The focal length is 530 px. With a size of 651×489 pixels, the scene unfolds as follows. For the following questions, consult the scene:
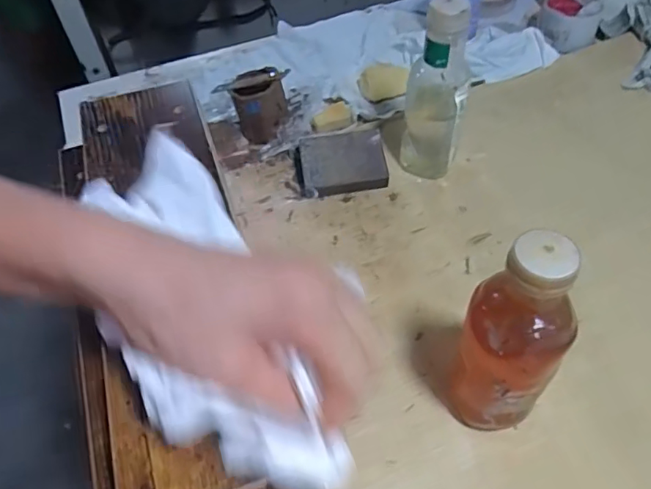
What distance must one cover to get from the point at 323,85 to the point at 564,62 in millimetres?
343

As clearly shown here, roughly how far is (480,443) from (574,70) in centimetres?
54.3

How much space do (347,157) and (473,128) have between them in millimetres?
179

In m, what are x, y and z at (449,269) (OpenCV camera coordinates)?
(0.130, 0.026, 0.557)

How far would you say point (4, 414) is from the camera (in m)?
1.424

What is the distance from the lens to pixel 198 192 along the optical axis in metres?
0.281

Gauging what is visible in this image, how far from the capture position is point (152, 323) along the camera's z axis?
0.217m

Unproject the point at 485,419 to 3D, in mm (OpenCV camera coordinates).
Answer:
(129, 140, 429)

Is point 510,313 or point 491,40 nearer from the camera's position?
point 510,313

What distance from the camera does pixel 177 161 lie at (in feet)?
0.933

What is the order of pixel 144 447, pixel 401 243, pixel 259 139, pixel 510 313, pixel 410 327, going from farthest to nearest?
pixel 259 139, pixel 401 243, pixel 410 327, pixel 510 313, pixel 144 447

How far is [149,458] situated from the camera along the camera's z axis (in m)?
0.242

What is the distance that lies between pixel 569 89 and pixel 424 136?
9.90 inches

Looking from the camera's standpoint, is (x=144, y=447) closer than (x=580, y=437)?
Yes

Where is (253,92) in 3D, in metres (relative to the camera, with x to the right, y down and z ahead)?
(-0.090, -0.189, 0.660)

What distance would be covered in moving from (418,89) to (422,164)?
0.097m

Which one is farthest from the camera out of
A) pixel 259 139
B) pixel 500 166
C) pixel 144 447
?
pixel 259 139

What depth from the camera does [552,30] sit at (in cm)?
78.5

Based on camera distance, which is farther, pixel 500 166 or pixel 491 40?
pixel 491 40

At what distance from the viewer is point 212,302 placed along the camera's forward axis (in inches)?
8.42

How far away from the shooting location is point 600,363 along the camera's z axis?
487 mm

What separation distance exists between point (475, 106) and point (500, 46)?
0.131 meters

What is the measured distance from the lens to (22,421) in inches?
55.13
